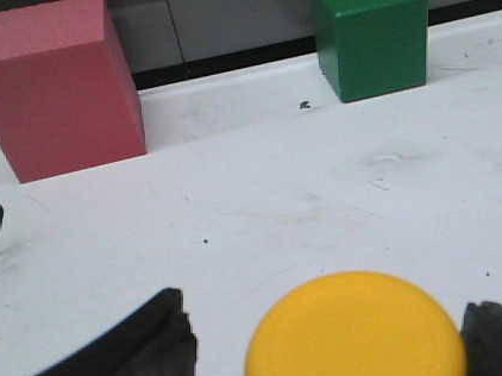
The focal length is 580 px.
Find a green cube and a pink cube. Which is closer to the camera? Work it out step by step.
Green cube: pixel (371, 13), depth ≈ 28.1 cm
Pink cube: pixel (43, 68), depth ≈ 24.8 cm
Compare the depths: 24.8 < 28.1
Answer: pink cube
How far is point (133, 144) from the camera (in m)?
0.282
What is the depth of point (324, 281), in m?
0.110
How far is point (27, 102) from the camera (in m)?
0.255
